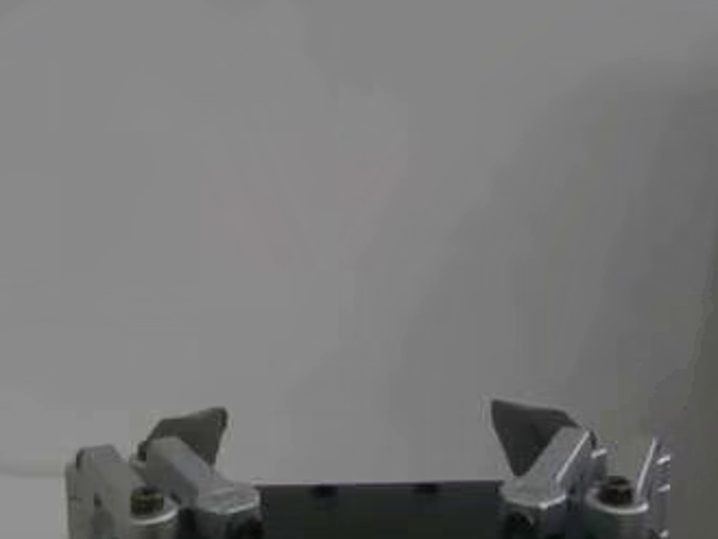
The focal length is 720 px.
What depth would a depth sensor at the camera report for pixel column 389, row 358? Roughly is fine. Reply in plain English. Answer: Maybe 56 centimeters.
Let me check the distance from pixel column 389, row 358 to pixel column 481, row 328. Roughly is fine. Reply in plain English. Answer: approx 8 centimeters
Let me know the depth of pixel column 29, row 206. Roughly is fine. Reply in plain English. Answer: The camera is 50 centimeters from pixel column 29, row 206.
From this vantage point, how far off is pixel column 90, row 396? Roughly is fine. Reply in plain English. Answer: 52 centimeters or so.
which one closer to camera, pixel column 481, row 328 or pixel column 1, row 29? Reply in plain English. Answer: Going with pixel column 1, row 29.
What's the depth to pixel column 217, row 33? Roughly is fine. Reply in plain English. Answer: About 52 centimeters from the camera.
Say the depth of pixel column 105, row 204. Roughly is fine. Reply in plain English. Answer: The camera is 51 centimeters from pixel column 105, row 204.
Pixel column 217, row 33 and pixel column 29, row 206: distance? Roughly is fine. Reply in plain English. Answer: About 18 centimeters.
